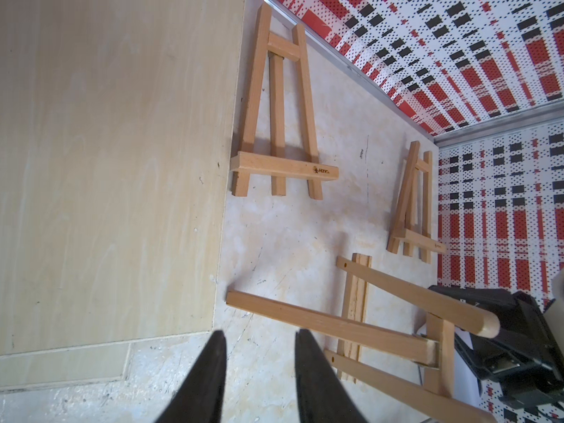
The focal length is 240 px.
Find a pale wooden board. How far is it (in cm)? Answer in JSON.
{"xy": [45, 369], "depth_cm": 21.9}
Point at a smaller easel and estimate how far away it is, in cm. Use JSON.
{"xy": [402, 232], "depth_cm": 51.4}
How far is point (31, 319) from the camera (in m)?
0.216
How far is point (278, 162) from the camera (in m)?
0.337
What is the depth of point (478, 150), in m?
0.694
